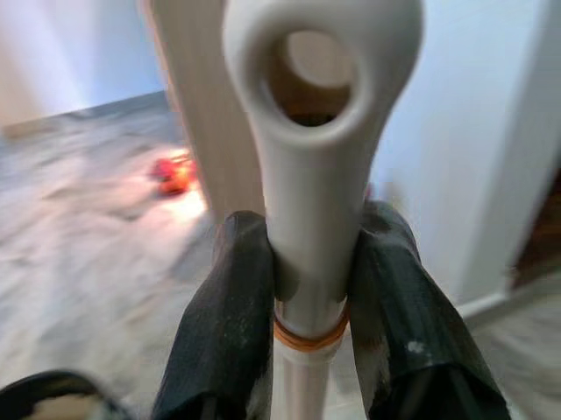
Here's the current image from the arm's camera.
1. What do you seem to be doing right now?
You seem to be gripping or moving a pale handle with a hole in its end.
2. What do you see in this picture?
Two dark gripper fingers hold a pale, rounded handle with a hole through its end, with a blurry pale floor, light walls and a small bright red-orange object in the background.
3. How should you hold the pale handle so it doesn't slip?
Grip its shaft firmly from both sides.
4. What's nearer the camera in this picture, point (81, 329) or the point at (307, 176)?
the point at (307, 176)
